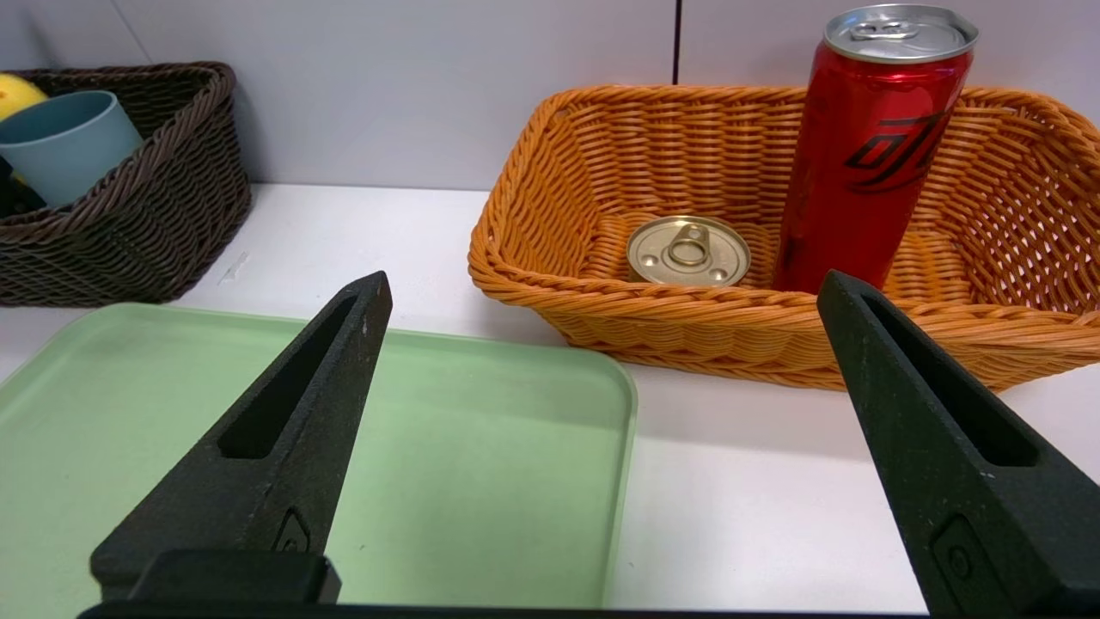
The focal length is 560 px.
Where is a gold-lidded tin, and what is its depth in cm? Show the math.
Position in the image: (685, 250)
Endpoints: (627, 248), (749, 253)
Apparent span = √((749 − 627)² + (253 − 248)²) = 122 px
Physical span ≈ 6.5 cm
Distance = focal length × physical span / apparent span = 560 × 6.5 / 122 = 29.8 cm
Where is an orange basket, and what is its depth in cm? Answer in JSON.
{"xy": [636, 153], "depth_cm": 37.4}
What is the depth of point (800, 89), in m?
0.335
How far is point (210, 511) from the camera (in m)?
0.067
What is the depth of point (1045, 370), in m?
0.233
